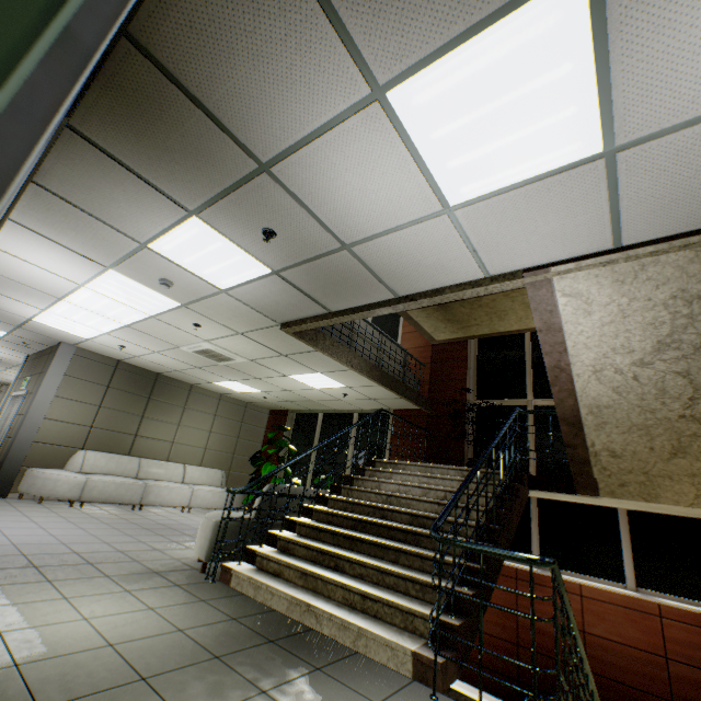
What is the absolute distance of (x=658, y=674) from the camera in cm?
505

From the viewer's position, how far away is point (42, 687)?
1.86 metres

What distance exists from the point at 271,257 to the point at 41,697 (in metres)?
3.38

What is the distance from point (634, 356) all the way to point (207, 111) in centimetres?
397

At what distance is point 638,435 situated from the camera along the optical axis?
12.0 feet

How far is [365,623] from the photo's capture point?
294 centimetres

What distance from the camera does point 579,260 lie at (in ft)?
9.68

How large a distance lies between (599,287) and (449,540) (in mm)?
2431

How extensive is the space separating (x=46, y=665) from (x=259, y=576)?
2007mm

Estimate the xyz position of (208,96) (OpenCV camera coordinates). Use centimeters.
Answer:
(-87, -155, 214)

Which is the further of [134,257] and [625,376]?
[134,257]

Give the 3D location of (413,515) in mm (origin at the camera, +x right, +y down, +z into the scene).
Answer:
(798, 2089, 4441)

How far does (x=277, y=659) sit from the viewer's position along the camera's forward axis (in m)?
2.51

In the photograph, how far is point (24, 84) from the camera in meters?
0.25

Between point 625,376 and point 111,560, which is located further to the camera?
point 111,560

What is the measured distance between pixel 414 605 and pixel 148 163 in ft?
13.9

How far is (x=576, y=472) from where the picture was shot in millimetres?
4297

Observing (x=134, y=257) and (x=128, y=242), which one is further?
(x=134, y=257)

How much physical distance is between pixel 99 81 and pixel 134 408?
8.48 m

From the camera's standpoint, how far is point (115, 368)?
8.72 m

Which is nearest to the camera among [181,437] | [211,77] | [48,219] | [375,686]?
[211,77]

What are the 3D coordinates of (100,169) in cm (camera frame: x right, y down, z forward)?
(-202, -146, 283)

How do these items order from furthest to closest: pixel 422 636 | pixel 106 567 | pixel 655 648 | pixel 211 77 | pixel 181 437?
pixel 181 437
pixel 655 648
pixel 106 567
pixel 422 636
pixel 211 77
